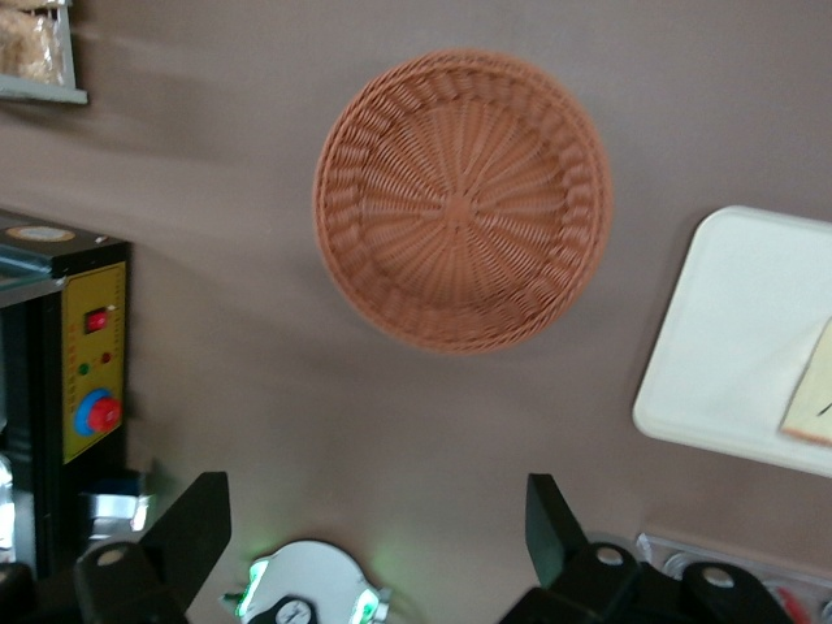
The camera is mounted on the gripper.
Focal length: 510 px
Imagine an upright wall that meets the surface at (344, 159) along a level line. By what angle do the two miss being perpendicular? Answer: 57 degrees
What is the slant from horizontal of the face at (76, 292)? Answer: 89 degrees
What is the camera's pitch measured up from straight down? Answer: 18 degrees
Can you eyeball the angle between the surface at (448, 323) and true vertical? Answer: 40 degrees
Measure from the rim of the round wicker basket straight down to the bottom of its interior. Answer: 0.048 m
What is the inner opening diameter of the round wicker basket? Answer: 0.276 m
